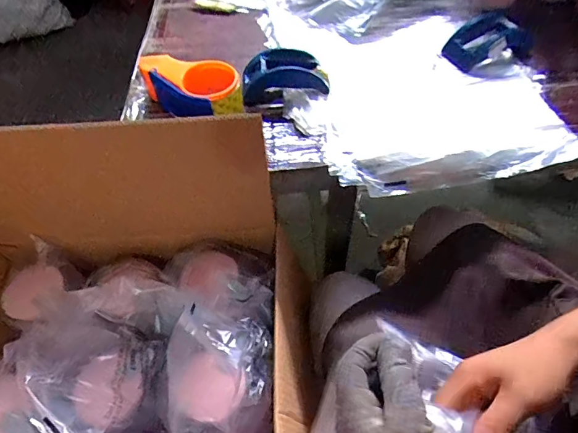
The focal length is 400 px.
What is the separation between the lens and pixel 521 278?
0.48 metres

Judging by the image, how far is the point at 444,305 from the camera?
51.8 centimetres

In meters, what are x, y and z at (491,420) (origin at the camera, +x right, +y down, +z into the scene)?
(0.151, 0.152, 0.298)

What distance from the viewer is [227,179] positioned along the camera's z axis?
0.55 metres

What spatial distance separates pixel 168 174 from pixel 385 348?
382 millimetres

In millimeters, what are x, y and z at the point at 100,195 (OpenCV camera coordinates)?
(-276, -31, 588)

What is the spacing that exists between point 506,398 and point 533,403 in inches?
0.76

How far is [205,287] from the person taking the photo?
0.58 m

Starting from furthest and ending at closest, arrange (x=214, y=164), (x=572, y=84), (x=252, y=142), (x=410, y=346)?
1. (x=572, y=84)
2. (x=214, y=164)
3. (x=252, y=142)
4. (x=410, y=346)

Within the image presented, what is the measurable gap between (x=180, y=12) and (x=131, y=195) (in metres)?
0.40

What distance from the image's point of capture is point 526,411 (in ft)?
0.98

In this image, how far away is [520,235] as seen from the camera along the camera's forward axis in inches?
42.06

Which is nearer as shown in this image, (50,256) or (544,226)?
(50,256)

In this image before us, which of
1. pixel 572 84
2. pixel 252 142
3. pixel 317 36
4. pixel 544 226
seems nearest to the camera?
pixel 252 142

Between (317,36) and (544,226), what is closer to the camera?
(317,36)

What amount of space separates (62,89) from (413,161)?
164.4 centimetres

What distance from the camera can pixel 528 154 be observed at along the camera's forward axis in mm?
527

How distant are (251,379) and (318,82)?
42.2 cm

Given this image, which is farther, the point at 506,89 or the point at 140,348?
the point at 506,89

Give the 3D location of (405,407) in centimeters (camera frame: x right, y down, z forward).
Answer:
(7.9, 13.0, 27.4)

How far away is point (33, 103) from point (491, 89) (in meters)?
1.75

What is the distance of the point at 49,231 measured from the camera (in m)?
0.61

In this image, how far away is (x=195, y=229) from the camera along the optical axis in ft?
2.10
